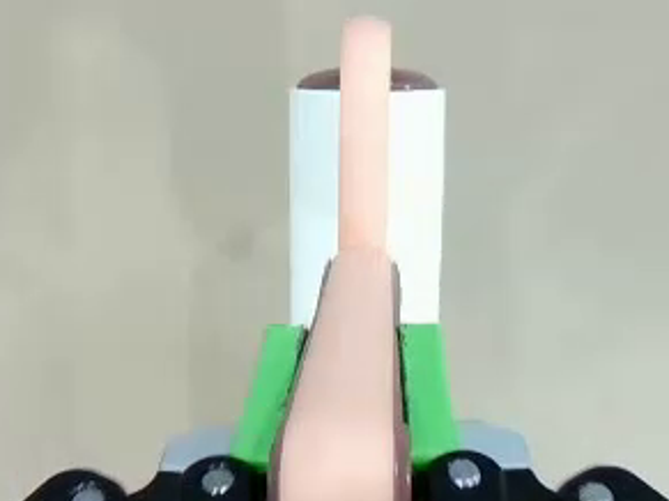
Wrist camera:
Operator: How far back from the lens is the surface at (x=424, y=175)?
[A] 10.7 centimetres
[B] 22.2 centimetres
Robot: B
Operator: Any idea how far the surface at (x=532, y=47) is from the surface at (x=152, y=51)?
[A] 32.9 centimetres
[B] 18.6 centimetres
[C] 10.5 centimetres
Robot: B
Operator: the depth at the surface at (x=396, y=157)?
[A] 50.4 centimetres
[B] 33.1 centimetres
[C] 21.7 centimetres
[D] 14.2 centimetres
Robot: C
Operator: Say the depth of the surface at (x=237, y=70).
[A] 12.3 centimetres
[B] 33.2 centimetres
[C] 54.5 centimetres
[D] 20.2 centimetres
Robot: B
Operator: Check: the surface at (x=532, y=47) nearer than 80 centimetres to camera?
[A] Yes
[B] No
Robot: A
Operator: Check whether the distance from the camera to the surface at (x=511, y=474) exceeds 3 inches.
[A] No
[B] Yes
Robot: B
